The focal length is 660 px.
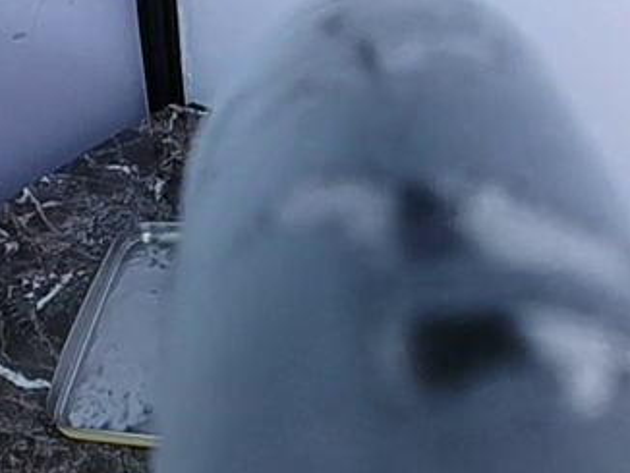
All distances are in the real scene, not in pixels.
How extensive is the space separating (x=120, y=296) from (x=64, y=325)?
4.2 cm

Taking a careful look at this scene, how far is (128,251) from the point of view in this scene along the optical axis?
465 mm

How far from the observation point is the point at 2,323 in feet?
1.35

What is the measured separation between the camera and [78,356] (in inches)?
15.17

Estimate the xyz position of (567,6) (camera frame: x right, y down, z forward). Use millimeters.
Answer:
(168, -159, 411)

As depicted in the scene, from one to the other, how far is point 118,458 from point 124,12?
1.485 ft

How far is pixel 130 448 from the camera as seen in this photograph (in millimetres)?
338

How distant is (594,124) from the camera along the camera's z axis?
0.44 meters

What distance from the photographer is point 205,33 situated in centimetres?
63.2

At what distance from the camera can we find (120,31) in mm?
623

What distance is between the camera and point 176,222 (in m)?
0.50

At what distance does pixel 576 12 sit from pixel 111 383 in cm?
38.1

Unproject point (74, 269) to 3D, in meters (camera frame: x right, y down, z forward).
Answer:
(-0.173, 0.021, 0.454)

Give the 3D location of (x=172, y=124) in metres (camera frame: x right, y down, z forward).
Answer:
(-0.136, -0.108, 0.620)

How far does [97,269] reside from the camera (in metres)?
0.46
